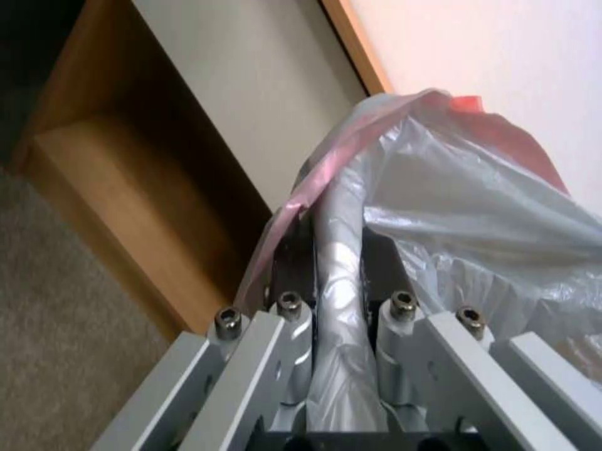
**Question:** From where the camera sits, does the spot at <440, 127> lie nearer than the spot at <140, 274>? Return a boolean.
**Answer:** True

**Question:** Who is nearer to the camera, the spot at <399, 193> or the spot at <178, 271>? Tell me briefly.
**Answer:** The spot at <399, 193> sits closer.

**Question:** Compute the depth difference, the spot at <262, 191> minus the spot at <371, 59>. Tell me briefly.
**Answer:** The spot at <262, 191> is farther by 8.5 cm.

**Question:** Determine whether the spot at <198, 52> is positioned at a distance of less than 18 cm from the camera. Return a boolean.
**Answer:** False

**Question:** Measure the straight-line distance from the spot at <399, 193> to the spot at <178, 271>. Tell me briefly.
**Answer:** Roughly 40.6 cm in a straight line.

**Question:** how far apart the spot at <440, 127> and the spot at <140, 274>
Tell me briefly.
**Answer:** Roughly 42.3 cm.

